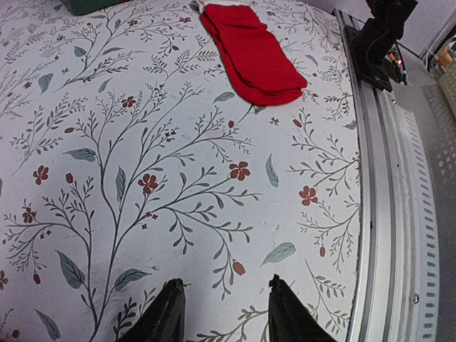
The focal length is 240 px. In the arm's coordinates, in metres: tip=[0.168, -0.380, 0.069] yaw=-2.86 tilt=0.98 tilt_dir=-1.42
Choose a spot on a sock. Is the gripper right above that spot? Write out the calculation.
Sock: pixel (265, 78)
Where the gripper would land: (208, 292)
Error right in the picture ≈ 0.053 m
Error up in the picture ≈ 0.204 m
Picture right, in the arm's axes = (cos(yaw), sin(yaw)) = (cos(-2.86), sin(-2.86)) = (-0.961, -0.278)
Picture up, in the arm's axes = (-sin(yaw), cos(yaw)) = (0.278, -0.961)
Move = error right × picture right + error up × picture up = 0.053 × (-0.961, -0.278) + 0.204 × (0.278, -0.961) = (0.006, -0.211) m
Goal = tip + move = (0.168, -0.380) + (0.006, -0.211) = (0.174, -0.591) m
Distance to move = √(0.006² + (-0.211)²) = 0.211 m
Lined up (within 0.02 m)? 0.211 ≥ 0.02, so no
